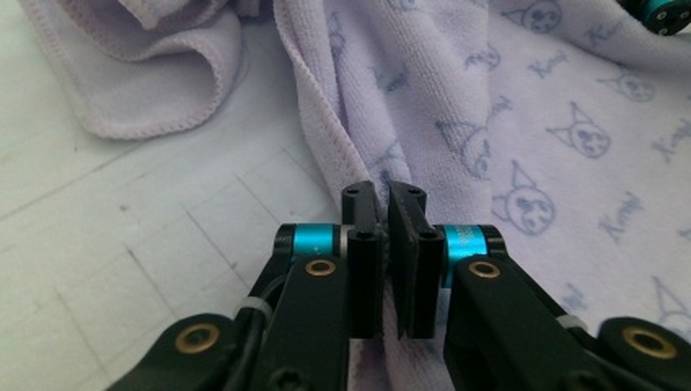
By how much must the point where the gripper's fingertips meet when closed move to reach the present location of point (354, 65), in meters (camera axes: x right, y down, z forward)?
(-0.006, -0.056, 0.018)

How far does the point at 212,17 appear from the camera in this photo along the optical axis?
0.469 feet

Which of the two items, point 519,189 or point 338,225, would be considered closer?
point 338,225

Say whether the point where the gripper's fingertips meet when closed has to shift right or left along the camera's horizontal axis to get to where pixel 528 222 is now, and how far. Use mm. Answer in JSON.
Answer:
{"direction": "right", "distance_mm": 57}

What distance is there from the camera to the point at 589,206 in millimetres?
137

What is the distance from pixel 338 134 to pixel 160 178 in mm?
63

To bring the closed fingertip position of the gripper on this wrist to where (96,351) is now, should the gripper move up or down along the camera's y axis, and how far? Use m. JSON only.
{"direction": "down", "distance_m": 0.033}

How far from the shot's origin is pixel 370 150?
107 mm

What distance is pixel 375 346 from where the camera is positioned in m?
0.087

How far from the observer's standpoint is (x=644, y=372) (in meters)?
0.049

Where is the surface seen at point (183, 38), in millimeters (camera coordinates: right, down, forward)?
(-61, -59, 131)

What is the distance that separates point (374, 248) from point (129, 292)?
0.073 m

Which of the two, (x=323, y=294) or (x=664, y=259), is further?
(x=664, y=259)

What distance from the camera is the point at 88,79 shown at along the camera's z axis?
0.438 ft

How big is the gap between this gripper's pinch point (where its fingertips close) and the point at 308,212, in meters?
0.023

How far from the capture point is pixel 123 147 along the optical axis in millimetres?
122

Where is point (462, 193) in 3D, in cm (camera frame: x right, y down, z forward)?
(3.4, -0.1, 10.2)

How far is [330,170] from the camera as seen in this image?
0.350 ft

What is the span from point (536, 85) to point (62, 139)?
0.646 ft

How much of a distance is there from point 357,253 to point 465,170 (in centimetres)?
4.6

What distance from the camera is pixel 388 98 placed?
4.86 inches

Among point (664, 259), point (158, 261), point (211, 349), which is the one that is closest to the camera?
point (211, 349)

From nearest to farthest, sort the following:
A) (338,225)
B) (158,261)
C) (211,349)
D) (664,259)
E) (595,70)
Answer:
(211,349) → (338,225) → (158,261) → (664,259) → (595,70)

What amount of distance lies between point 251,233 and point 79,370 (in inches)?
2.17

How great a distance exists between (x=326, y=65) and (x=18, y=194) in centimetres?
10.4

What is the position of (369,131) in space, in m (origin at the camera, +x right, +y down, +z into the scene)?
(0.007, -0.020, 0.109)
